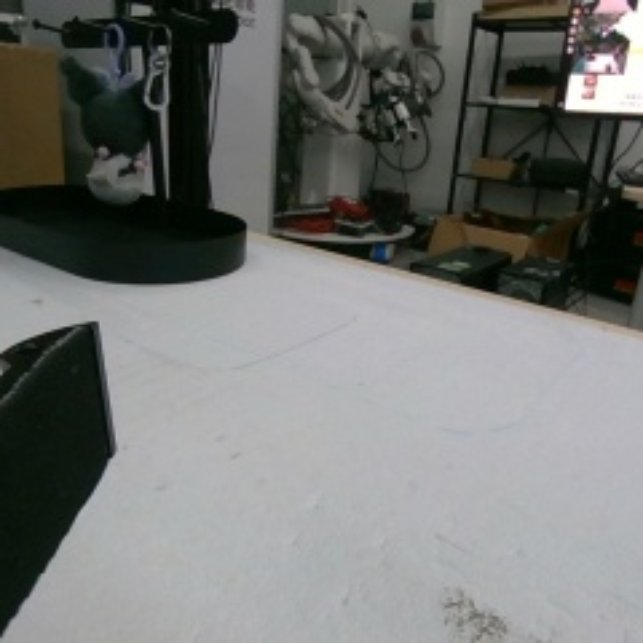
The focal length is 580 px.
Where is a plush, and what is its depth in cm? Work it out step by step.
Pixel: (105, 92)
Opposite edges: (101, 71), (130, 199)
Size in pixels = sqrt((130 - 101)**2 + (199 - 71)**2) = 131 px
Physical size ~ 11.7 cm
Distance = focal length * physical size / size in pixels = 580 * 11.7 / 131 = 51.8 cm
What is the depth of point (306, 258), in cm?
53.3
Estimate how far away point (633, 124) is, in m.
2.811
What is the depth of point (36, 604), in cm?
15.9
